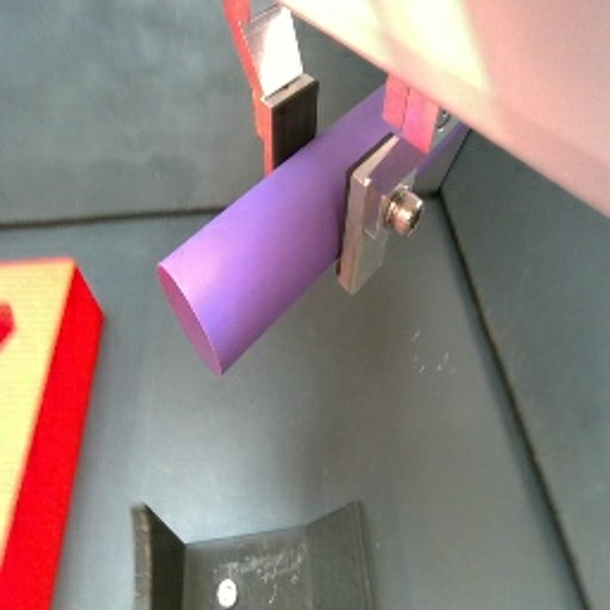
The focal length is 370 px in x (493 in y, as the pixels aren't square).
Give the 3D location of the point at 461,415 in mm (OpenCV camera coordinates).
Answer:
(112, 56, 255)

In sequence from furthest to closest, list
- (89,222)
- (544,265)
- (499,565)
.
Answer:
(89,222) → (544,265) → (499,565)

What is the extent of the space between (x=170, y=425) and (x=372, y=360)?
14.6 cm

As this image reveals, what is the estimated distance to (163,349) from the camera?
276 mm

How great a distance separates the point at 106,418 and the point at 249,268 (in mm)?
188

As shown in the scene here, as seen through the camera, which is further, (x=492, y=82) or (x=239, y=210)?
(x=239, y=210)

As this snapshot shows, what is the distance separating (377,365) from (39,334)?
22.0 cm

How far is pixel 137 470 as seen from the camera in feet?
0.777

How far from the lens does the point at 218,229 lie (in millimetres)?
123

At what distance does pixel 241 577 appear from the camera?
0.205 m

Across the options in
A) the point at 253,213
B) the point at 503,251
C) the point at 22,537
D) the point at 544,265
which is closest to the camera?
the point at 253,213

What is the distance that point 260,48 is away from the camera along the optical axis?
0.130 meters

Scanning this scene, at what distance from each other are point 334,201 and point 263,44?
0.157 feet

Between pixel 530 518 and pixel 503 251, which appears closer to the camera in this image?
pixel 530 518

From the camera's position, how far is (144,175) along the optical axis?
0.322 m

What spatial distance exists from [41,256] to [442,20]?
1.146 ft

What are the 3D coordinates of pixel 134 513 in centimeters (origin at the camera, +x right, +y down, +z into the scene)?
(-6.9, 6.5, 15.7)

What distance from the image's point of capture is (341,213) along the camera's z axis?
5.35 inches

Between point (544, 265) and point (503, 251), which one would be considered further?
point (503, 251)

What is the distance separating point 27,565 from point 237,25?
0.216 m

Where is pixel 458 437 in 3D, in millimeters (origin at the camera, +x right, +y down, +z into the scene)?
(107, 65, 248)

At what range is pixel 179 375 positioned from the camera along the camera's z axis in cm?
26.7

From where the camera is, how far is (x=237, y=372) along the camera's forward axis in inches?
10.55
